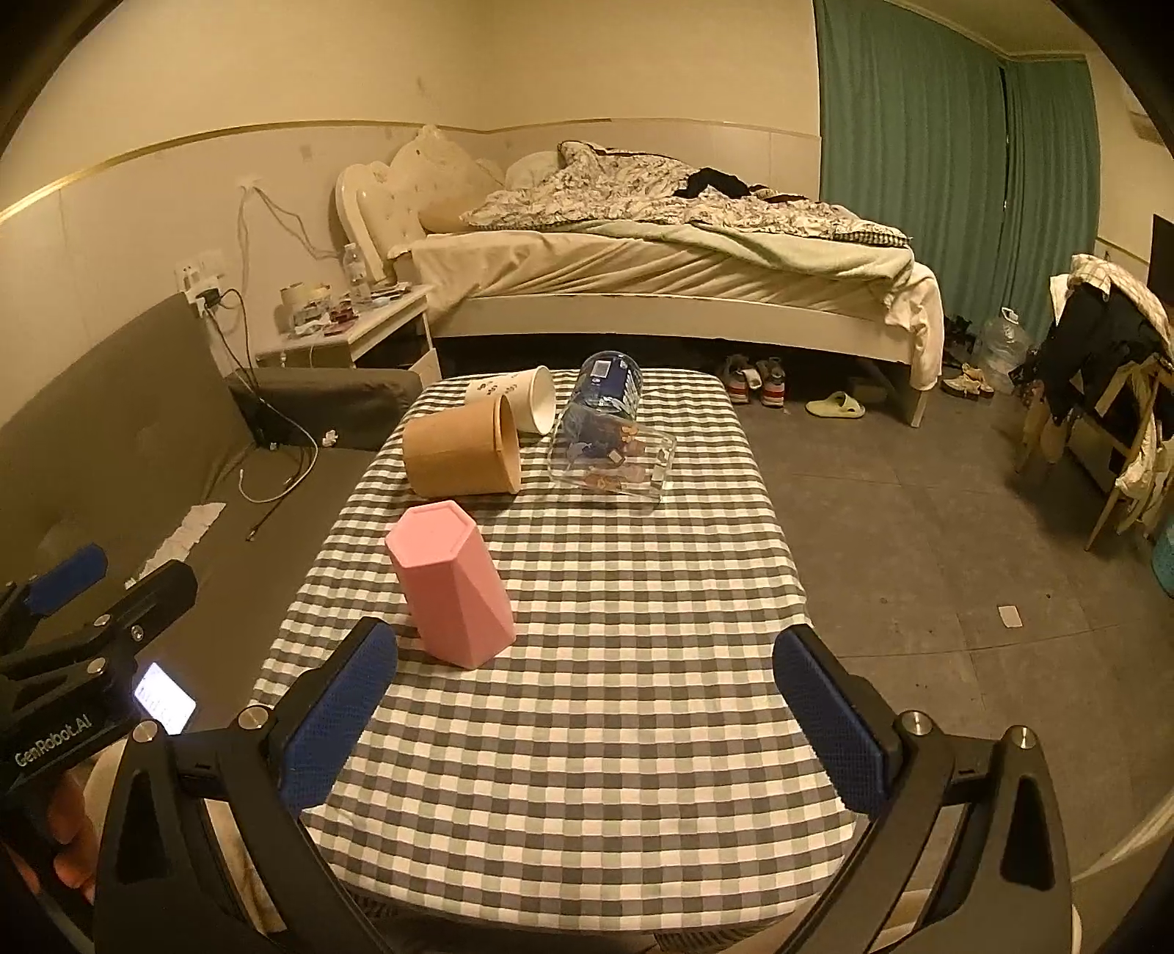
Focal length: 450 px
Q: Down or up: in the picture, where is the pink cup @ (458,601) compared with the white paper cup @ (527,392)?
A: down
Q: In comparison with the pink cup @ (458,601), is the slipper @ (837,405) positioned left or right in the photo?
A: right
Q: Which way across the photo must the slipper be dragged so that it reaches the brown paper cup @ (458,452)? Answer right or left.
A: left
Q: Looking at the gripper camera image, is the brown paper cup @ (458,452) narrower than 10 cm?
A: yes
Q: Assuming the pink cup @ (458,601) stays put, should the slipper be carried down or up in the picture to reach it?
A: down
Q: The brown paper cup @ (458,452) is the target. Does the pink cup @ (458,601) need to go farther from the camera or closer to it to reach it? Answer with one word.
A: farther
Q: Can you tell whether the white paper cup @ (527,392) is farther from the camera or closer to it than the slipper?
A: closer
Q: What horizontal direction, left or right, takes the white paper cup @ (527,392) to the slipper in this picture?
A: right
